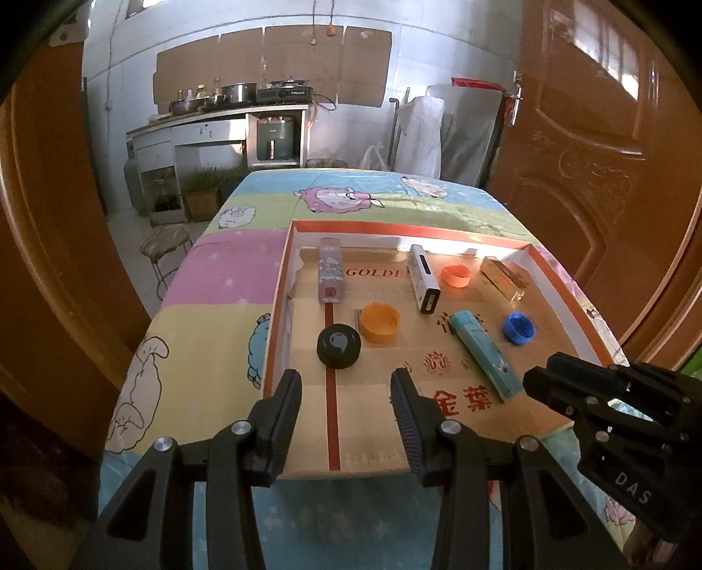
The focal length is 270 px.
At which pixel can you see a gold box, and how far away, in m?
[503, 279], 0.249 m

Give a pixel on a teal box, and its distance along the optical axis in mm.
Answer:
(483, 355), 179 mm

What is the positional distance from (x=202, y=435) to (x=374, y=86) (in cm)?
212.5

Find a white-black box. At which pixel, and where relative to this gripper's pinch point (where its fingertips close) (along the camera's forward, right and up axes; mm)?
(424, 284), offset (76, 60, 52)

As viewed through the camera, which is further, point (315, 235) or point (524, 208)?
point (524, 208)

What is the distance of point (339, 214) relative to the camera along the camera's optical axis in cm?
34.8

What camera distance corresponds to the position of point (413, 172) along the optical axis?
4.172 feet

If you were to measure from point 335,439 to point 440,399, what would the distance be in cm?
7.4

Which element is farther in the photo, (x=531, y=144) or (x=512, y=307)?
(x=531, y=144)

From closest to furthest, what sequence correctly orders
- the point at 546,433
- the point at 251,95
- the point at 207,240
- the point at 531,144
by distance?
the point at 546,433 → the point at 207,240 → the point at 531,144 → the point at 251,95

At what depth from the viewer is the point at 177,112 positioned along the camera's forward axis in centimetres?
107.0

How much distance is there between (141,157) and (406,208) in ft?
6.01

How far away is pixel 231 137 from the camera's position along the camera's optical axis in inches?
48.42

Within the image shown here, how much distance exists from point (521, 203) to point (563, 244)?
0.27 m

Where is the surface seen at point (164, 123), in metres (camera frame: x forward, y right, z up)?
(1.031, -1.081, 1.078)

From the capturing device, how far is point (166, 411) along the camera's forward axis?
138 millimetres

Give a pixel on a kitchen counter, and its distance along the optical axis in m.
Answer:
(220, 127), 1.153 m

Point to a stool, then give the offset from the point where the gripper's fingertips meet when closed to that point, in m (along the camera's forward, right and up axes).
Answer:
(165, 246), offset (0.781, -0.758, 0.285)

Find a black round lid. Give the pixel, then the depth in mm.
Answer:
(339, 345), 174 mm

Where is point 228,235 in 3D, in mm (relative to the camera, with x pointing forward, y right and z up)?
(291, -142, 85)

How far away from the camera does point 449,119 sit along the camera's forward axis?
4.500 ft

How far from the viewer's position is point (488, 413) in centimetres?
16.0

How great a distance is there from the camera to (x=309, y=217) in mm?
336
